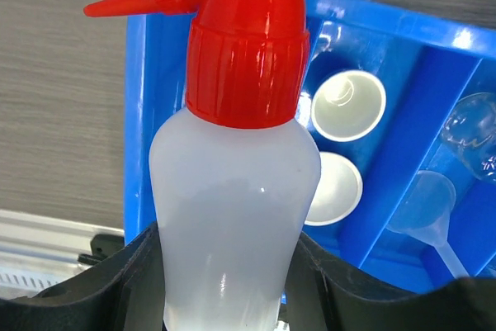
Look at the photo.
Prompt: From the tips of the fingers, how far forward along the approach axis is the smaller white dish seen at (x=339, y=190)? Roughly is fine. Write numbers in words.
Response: eight centimetres

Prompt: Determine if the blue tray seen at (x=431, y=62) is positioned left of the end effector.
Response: nope

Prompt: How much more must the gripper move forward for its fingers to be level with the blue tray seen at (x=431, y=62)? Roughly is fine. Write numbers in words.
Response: eleven centimetres

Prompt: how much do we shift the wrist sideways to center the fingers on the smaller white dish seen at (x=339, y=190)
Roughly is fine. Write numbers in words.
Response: right by nine centimetres

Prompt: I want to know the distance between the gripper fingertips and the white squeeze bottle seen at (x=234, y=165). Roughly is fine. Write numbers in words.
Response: seven centimetres

